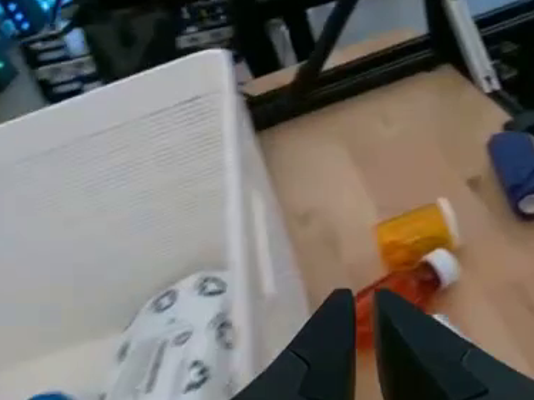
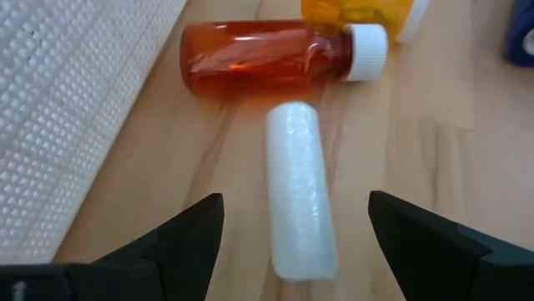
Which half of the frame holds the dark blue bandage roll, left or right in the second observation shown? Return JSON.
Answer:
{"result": "right"}
